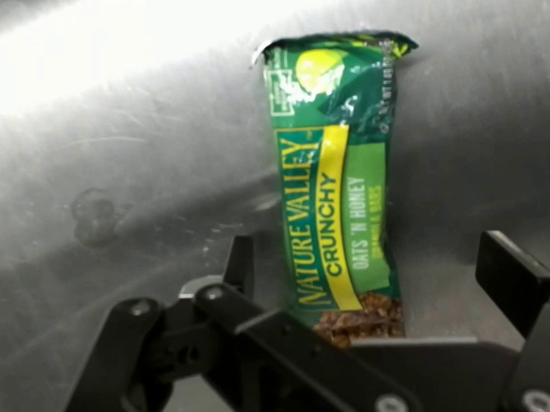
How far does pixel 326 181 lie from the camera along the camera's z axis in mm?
135

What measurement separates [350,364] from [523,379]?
0.030 meters

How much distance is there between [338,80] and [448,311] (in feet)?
0.352

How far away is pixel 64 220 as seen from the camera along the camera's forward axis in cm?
17.0

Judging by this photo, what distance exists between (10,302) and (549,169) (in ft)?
0.728

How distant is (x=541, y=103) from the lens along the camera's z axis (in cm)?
14.7

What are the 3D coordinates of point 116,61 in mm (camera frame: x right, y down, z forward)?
(-57, -52, 152)

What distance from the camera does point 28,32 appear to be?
0.495ft

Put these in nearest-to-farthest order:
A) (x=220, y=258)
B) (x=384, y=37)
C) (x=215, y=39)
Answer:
(x=384, y=37) < (x=215, y=39) < (x=220, y=258)

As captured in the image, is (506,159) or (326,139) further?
(506,159)

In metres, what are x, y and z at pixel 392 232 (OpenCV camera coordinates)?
(0.047, 0.011, 0.165)

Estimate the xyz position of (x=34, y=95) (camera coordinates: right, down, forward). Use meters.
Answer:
(-0.089, -0.041, 0.157)

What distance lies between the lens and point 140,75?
153 mm

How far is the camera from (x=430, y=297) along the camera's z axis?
171mm

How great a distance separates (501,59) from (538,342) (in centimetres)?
10.4

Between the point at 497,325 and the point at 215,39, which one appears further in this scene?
the point at 497,325

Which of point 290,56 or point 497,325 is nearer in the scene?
point 290,56

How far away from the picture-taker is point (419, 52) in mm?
146

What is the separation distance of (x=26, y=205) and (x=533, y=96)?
0.642 feet

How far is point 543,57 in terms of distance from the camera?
0.469 ft

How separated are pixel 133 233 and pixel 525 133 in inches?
6.07

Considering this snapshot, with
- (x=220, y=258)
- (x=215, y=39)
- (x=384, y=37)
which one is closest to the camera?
(x=384, y=37)

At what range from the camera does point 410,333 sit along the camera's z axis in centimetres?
17.7
